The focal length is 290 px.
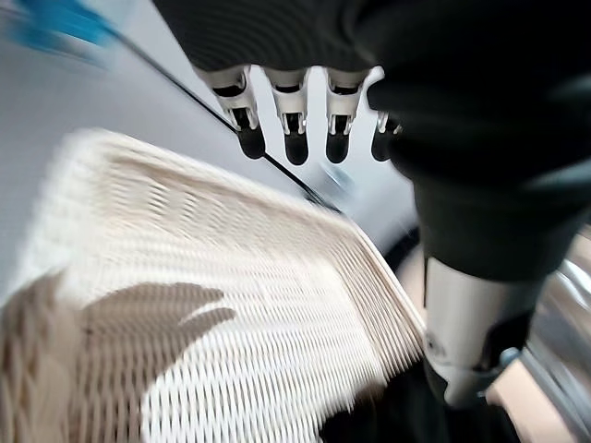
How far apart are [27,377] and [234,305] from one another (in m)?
0.151

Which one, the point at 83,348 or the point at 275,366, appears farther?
the point at 275,366

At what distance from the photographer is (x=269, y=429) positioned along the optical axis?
0.207m

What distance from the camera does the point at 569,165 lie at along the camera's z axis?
44 millimetres

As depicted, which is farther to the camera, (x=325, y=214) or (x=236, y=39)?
(x=325, y=214)

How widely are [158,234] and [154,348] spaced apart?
0.325 feet

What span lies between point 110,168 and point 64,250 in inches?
3.10

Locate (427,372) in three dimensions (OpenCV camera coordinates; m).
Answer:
(0.040, 0.043, 0.093)

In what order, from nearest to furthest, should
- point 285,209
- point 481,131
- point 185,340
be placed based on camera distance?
point 481,131 → point 185,340 → point 285,209

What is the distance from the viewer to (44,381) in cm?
12.6

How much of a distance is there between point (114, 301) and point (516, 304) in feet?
0.722

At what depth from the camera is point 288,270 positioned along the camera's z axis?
34.1 cm

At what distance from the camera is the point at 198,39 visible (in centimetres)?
7.4

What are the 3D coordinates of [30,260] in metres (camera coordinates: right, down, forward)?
(-0.128, 0.011, 0.136)

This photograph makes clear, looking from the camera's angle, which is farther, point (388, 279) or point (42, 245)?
point (388, 279)

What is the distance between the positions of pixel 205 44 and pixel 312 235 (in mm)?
289

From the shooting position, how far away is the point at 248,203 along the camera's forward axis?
0.285 metres

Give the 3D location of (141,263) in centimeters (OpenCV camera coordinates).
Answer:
(-12.6, 2.0, 22.8)

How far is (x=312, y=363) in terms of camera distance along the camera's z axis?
270mm

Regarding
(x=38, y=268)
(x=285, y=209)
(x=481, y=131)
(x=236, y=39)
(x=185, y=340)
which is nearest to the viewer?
(x=481, y=131)

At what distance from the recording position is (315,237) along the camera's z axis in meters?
0.362

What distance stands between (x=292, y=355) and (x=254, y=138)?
0.192 m

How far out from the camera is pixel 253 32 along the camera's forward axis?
6.8 centimetres
